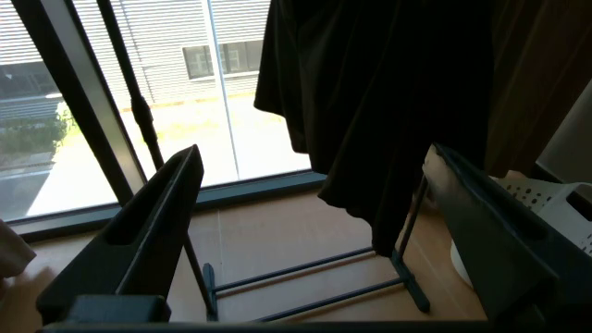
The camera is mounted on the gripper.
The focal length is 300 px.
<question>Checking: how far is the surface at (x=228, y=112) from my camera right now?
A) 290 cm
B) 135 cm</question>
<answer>B) 135 cm</answer>
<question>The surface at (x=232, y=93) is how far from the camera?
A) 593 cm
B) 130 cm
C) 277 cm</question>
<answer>B) 130 cm</answer>
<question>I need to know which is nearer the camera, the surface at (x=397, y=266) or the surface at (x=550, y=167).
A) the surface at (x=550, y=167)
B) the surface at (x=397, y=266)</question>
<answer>B) the surface at (x=397, y=266)</answer>
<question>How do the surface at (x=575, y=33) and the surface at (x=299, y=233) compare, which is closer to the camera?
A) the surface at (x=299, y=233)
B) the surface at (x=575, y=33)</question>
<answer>B) the surface at (x=575, y=33)</answer>
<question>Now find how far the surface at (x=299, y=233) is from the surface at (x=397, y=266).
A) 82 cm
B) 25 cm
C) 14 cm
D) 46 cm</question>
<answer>D) 46 cm</answer>
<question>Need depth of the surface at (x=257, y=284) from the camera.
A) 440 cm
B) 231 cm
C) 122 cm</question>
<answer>C) 122 cm</answer>
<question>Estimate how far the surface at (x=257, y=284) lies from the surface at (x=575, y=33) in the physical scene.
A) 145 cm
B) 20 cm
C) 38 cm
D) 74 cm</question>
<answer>A) 145 cm</answer>
